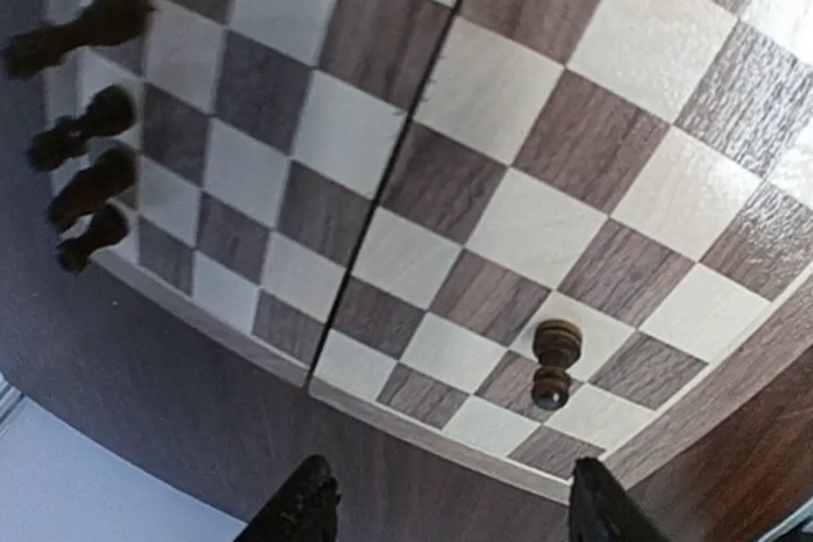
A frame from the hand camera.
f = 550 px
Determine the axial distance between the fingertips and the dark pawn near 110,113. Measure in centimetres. 9.3
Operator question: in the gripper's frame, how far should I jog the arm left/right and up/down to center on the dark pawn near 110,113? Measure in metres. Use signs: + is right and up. [-0.115, 0.047]
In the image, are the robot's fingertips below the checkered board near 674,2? Yes.
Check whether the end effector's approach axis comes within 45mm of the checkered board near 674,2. No.
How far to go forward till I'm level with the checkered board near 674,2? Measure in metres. 0.055
